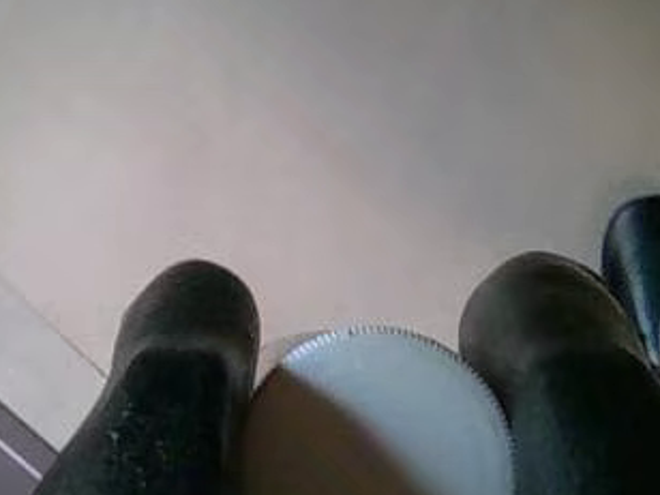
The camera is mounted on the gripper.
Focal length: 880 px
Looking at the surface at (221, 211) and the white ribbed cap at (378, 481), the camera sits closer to the white ribbed cap at (378, 481).
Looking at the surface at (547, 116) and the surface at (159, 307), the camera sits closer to the surface at (159, 307).
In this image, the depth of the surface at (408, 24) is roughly 0.589m.
